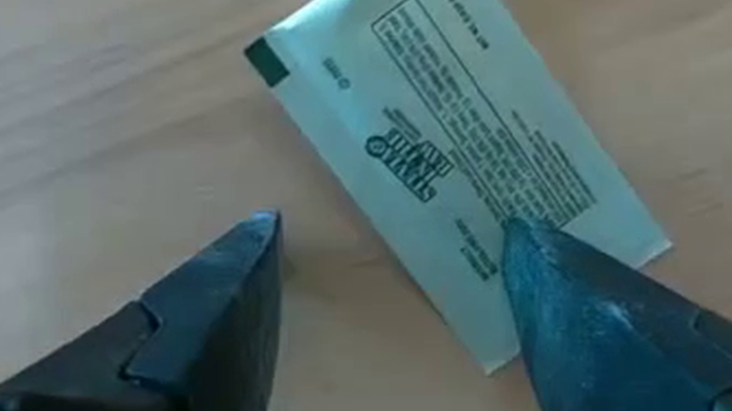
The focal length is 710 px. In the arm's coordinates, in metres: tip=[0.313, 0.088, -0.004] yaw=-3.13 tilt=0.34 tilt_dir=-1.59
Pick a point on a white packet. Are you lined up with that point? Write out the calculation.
White packet: at (403, 69)
Where the gripper would land: (407, 255)
Error right in the image ≈ -0.002 m
Error up in the image ≈ 0.029 m
Image right, in the arm's axes = (cos(yaw), sin(yaw)) = (cos(-3.13), sin(-3.13)) = (-1.000, -0.012)
Image up, in the arm's axes = (-sin(yaw), cos(yaw)) = (0.012, -1.000)
Move = error right × image right + error up × image up = -0.002 × (-1.000, -0.012) + 0.029 × (0.012, -1.000) = (0.002, -0.029) m
Goal = tip + move = (0.313, 0.088) + (0.002, -0.029) = (0.315, 0.059) m
Length of the move = √(0.002² + (-0.029)²) = 0.029 m
Lined up (within 0.02 m)? 0.029 ≥ 0.02, so no
